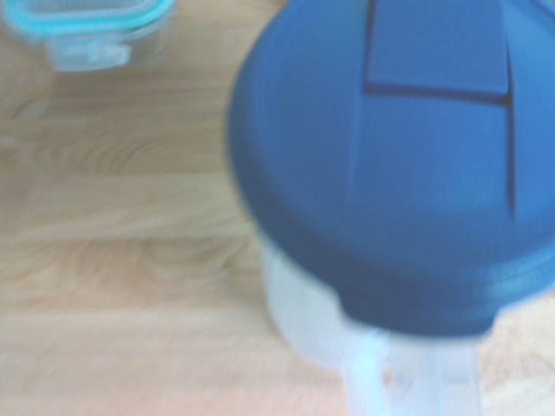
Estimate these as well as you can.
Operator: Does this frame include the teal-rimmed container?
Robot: yes
